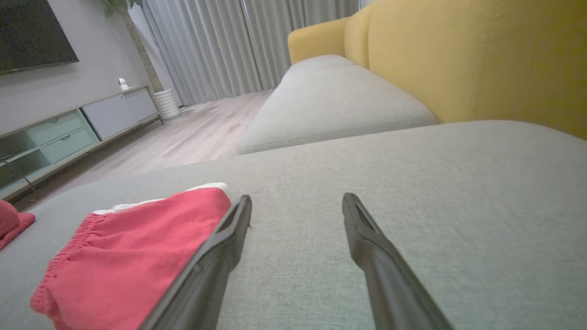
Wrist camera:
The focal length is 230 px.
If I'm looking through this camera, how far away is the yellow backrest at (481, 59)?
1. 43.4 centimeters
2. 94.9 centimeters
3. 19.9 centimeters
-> 1
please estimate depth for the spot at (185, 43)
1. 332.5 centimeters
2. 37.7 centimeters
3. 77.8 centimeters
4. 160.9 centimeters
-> 1
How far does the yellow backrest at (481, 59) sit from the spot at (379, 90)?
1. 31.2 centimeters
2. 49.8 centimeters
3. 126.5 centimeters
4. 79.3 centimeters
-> 1
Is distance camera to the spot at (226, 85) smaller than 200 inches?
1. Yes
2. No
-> 1
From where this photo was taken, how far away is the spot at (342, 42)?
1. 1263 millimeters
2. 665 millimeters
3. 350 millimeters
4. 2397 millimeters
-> 4
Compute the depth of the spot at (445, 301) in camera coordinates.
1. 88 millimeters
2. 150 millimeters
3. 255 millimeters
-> 2
